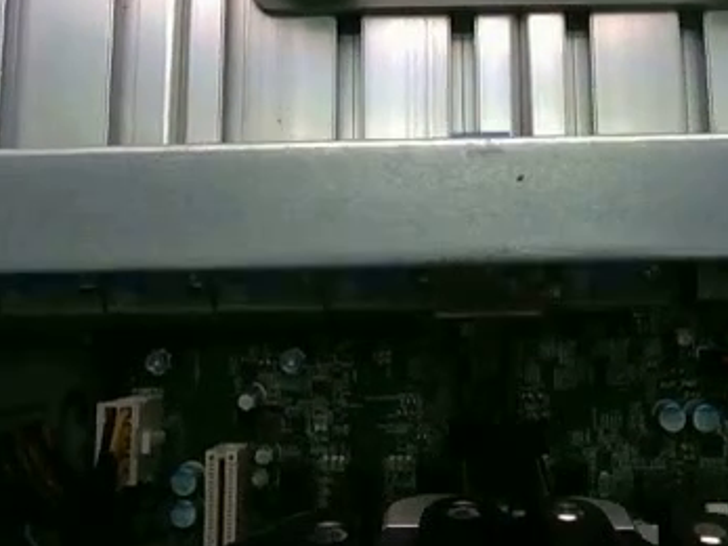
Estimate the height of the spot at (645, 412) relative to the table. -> 2.2 centimetres
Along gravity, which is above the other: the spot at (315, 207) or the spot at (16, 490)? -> the spot at (315, 207)
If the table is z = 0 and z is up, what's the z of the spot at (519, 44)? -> 0.0 centimetres
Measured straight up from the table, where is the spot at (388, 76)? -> 0.0 centimetres
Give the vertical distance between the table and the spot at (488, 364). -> 2.1 centimetres
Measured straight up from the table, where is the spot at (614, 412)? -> 2.2 centimetres
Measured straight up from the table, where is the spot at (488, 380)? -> 2.1 centimetres
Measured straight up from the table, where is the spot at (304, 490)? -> 2.1 centimetres
